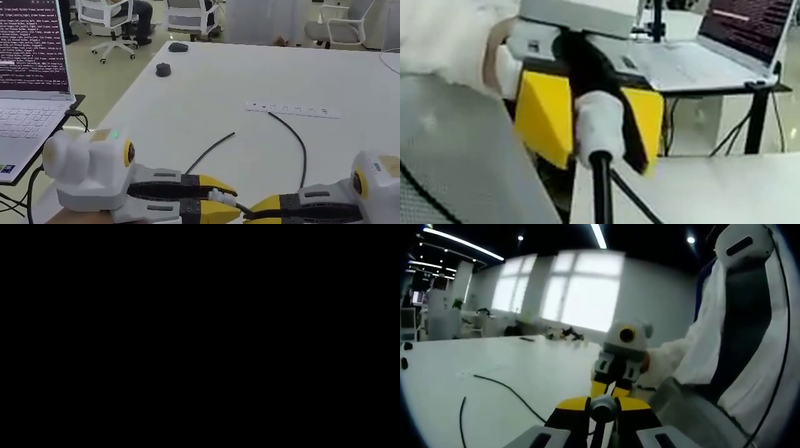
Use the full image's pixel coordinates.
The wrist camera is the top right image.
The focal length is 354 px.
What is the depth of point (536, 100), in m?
0.157
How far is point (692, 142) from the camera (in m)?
2.118
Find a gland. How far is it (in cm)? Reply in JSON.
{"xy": [596, 126], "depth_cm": 14.6}
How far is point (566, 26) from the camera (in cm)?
22.4
